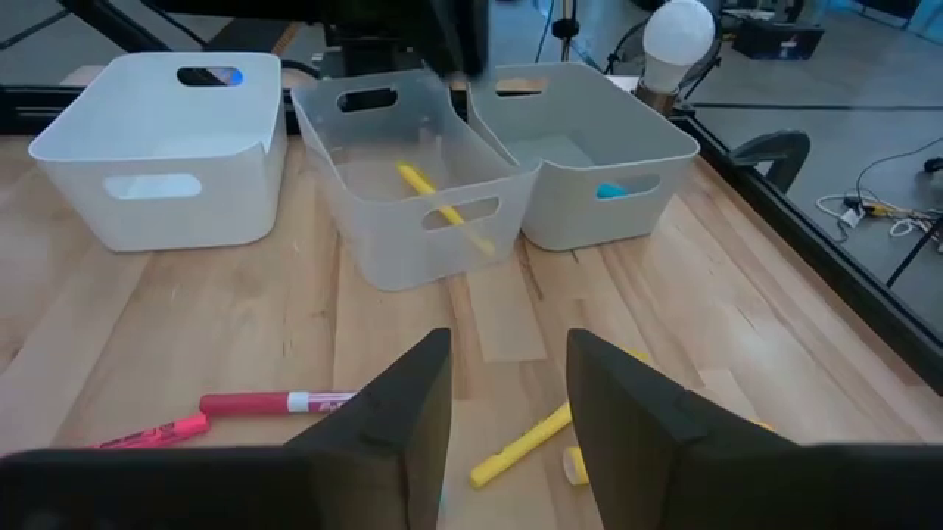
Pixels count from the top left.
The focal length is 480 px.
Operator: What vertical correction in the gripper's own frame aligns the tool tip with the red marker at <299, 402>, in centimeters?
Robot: The up/down offset of the red marker at <299, 402> from the tool axis, in the gripper frame, is 10.5 centimeters down.
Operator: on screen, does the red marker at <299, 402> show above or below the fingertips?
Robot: In the frame, the red marker at <299, 402> is below the fingertips.
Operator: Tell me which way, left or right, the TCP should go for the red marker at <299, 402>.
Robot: With the gripper as reference, the red marker at <299, 402> sits to the left.
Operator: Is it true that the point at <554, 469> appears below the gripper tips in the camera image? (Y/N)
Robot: Y.
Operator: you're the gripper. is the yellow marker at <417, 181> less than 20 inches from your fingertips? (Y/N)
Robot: Y
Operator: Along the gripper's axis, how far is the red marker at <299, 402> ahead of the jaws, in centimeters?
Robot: The forward offset of the red marker at <299, 402> from the gripper's fingertips along the approach axis is 12.3 centimeters.
